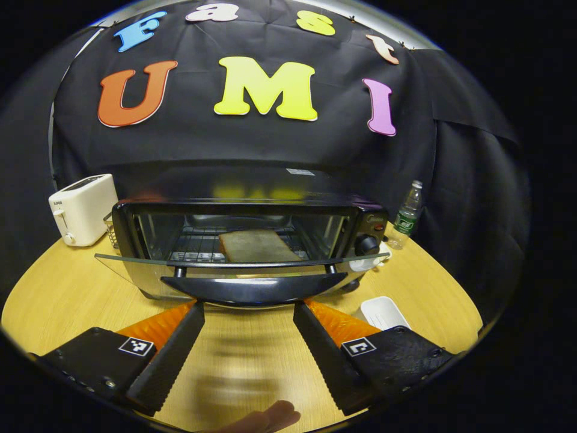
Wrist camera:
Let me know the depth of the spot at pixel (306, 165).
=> I'd estimate 581 mm.
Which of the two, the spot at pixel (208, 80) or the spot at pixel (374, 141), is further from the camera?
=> The spot at pixel (374, 141).
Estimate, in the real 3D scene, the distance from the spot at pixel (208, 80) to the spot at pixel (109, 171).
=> It comes to 453 mm.
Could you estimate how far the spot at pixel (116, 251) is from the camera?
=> 280 mm from the camera.
